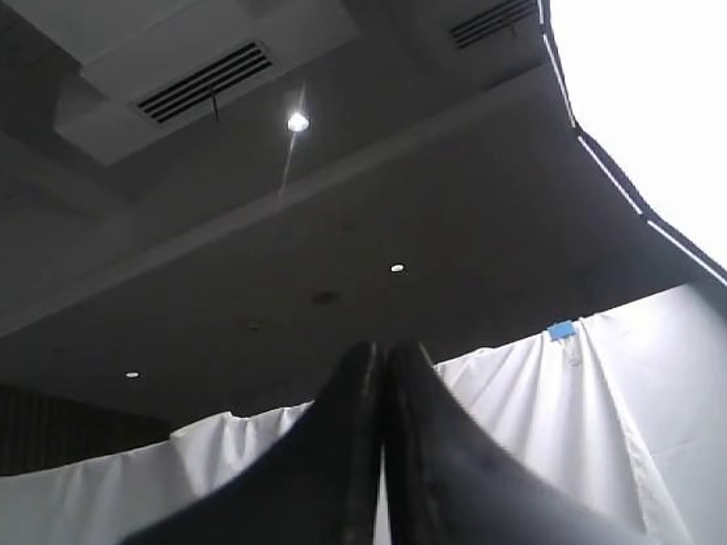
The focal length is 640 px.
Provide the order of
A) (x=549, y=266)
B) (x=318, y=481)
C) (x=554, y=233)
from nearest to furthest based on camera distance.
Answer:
1. (x=318, y=481)
2. (x=554, y=233)
3. (x=549, y=266)

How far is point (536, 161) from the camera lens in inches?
133.27

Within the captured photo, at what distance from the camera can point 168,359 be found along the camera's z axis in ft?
15.910

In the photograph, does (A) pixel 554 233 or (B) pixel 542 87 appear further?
(A) pixel 554 233

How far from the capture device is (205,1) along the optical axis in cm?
227.1

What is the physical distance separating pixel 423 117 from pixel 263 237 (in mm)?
1163

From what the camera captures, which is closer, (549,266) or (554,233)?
(554,233)

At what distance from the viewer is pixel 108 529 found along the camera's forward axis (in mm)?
1504

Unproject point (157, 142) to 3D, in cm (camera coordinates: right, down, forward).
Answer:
(-99.7, -63.4, 313.7)

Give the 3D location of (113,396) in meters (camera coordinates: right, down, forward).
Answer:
(-1.992, 0.982, 5.281)

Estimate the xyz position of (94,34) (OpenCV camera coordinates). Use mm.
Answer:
(-963, -854, 2317)

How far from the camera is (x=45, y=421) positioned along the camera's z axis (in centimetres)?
496.1

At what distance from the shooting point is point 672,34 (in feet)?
3.205

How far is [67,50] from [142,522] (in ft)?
5.669

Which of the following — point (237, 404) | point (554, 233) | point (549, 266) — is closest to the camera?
point (554, 233)

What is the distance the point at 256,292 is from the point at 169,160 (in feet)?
3.963

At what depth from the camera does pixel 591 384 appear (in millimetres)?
1261

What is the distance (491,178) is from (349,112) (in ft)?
2.954

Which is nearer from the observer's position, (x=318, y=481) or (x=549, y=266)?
(x=318, y=481)

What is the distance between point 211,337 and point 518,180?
2450 millimetres

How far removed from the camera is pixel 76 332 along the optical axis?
427.9cm

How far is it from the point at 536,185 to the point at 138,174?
2.131 meters

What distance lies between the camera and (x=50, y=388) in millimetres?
4936
